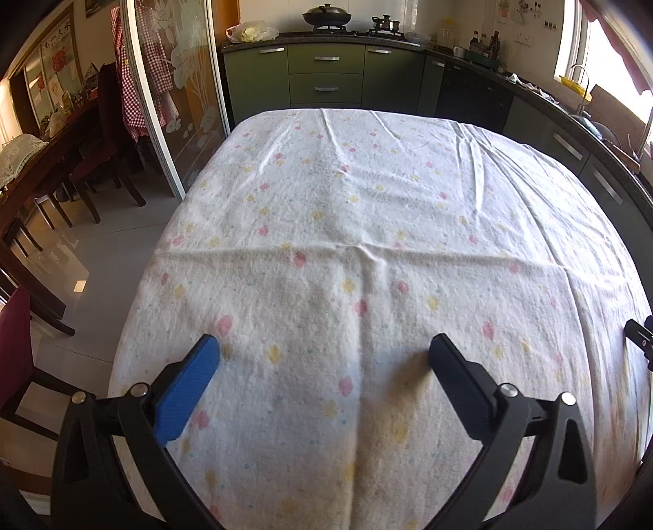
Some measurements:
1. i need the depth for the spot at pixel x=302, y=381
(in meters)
about 0.104 meters
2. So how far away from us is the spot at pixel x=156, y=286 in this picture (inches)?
about 5.2 inches
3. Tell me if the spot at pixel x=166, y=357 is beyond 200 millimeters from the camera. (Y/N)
N
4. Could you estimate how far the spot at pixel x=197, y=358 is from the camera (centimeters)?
about 8.9 centimeters
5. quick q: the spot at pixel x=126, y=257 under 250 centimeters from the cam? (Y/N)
Y
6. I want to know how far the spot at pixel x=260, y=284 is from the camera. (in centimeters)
about 13.3 centimeters
